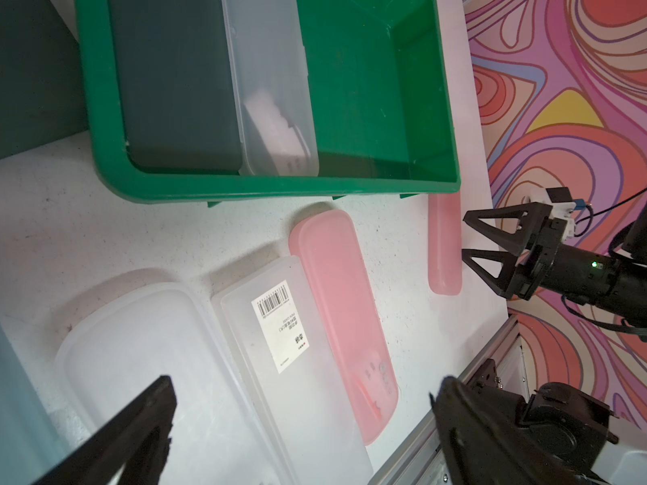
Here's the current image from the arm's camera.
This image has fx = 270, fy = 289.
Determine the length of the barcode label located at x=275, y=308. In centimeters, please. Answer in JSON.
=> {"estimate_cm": 5.5}
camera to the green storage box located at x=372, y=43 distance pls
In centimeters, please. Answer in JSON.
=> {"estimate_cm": 34.8}
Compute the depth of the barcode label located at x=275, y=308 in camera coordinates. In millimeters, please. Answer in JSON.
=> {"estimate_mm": 199}
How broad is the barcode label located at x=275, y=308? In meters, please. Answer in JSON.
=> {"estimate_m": 0.031}
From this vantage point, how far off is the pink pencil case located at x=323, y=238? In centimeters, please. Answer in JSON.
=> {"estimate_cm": 24.8}
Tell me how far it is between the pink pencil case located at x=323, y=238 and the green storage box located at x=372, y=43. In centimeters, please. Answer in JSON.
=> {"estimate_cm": 26.4}
